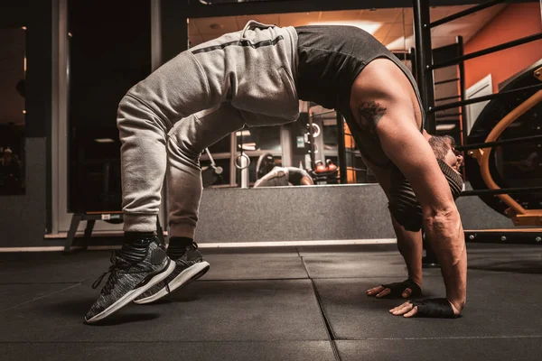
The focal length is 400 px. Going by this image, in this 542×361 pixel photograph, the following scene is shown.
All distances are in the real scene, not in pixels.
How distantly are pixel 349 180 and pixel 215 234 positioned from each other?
1411 millimetres

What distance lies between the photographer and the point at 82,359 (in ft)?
2.88

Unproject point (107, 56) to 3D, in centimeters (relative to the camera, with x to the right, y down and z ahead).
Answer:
(-190, -144, 465)

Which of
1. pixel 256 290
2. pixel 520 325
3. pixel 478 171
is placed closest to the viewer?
pixel 520 325

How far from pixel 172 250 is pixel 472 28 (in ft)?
16.1

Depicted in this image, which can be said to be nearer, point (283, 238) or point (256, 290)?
point (256, 290)

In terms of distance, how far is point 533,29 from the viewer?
4.48 meters

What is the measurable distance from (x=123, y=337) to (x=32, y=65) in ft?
13.8

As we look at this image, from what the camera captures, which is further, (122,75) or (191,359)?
(122,75)

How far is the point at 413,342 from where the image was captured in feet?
3.16

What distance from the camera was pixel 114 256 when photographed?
124 centimetres

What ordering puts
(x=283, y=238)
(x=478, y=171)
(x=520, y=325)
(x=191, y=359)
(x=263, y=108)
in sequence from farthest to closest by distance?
(x=283, y=238), (x=478, y=171), (x=263, y=108), (x=520, y=325), (x=191, y=359)

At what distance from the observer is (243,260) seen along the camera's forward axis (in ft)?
9.24

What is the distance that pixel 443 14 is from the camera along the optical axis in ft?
14.2

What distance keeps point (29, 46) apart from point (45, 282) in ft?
10.9

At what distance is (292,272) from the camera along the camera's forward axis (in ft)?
7.23

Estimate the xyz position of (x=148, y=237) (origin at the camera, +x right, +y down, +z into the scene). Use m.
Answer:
(-0.38, 0.18, 1.25)

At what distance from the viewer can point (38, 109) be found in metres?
4.23

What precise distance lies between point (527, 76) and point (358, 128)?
169 centimetres

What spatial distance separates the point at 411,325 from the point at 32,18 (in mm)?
4846

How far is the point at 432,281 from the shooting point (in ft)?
5.94

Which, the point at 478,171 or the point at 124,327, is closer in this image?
the point at 124,327

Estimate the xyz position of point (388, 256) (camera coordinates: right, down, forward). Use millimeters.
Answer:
(822, 533, 2807)
